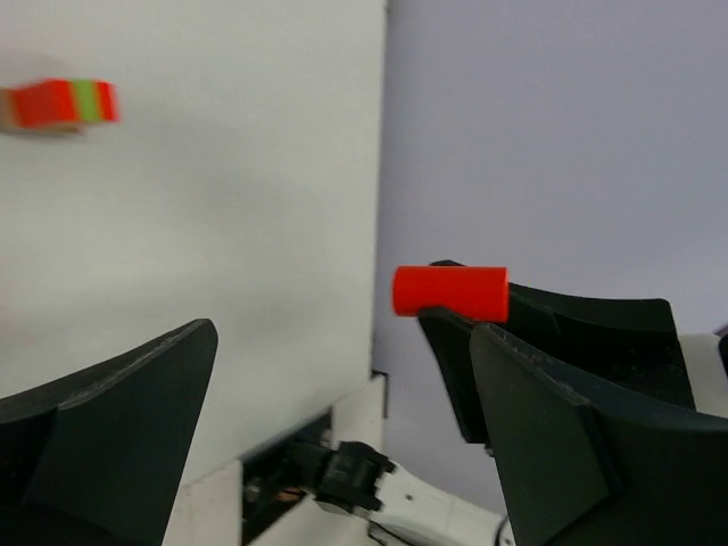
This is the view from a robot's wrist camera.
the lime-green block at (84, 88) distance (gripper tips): 24.7 centimetres.
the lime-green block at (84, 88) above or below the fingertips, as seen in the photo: Above.
